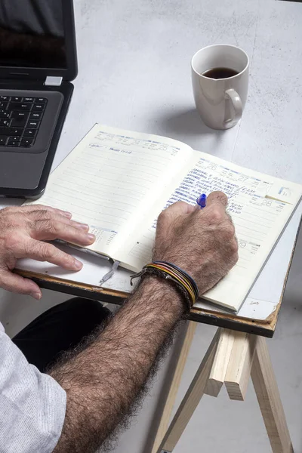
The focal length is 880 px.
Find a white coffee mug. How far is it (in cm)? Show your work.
Pixel: (220, 90)
Edge pixels: (220, 44), (220, 128)
Size in pixels = 128 - 44 = 84 px
Actual size ≈ 11.0 cm
Depth = focal length * actual size / size in pixels = 880 * 11.0 / 84 = 115.2 cm
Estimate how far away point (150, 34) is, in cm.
134.6
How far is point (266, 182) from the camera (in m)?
1.078
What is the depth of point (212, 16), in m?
1.351
